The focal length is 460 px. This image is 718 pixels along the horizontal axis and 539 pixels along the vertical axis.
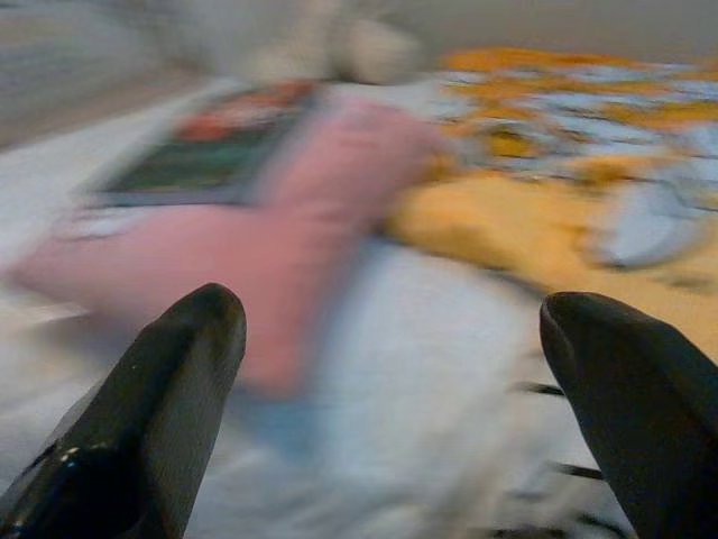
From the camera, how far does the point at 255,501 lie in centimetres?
32.4

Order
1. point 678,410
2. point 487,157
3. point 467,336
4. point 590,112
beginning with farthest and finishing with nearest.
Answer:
1. point 590,112
2. point 487,157
3. point 467,336
4. point 678,410

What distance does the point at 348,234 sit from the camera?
37.5 centimetres

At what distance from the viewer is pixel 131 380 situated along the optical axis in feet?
0.215

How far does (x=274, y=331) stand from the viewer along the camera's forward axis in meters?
0.292

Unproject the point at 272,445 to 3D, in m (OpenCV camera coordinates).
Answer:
(-0.060, 0.128, 0.329)

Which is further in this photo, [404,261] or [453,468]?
[404,261]

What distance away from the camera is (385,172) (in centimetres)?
43.1

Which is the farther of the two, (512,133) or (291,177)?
(512,133)

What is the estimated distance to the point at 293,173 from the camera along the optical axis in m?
0.367

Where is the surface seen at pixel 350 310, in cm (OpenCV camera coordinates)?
(-0.5, 3.9, 39.8)

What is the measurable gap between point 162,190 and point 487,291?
0.915 ft

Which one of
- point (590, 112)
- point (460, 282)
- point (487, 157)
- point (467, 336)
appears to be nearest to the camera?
point (467, 336)

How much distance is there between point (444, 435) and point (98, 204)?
0.317m

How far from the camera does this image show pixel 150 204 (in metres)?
0.351

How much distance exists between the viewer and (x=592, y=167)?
46.3cm

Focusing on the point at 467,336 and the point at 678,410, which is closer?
the point at 678,410

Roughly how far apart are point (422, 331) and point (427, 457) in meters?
0.095

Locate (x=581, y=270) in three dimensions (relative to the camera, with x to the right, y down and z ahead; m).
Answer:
(0.171, 0.003, 0.347)

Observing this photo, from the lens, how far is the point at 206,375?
0.079m

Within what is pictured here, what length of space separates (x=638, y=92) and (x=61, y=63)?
1.183 meters

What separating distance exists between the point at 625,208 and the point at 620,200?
0.66 inches

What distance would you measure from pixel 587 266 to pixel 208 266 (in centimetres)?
27.8
